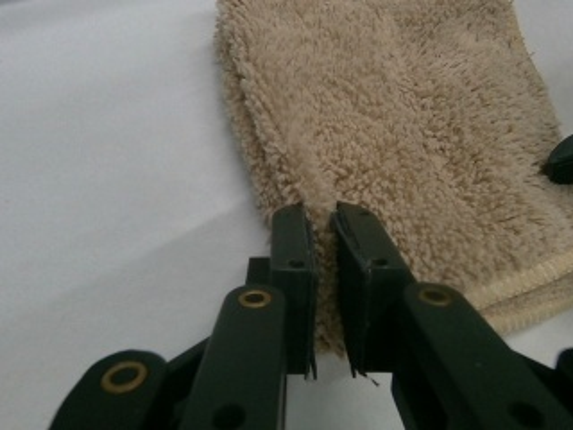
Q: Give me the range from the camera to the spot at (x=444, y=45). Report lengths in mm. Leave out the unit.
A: 149
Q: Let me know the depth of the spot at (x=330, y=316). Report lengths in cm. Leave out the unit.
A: 9.2
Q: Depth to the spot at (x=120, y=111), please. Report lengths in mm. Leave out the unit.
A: 121
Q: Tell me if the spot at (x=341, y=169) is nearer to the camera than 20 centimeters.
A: yes
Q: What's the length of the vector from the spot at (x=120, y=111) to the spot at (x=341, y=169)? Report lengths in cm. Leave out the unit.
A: 7.1
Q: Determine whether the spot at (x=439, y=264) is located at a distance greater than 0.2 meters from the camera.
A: no
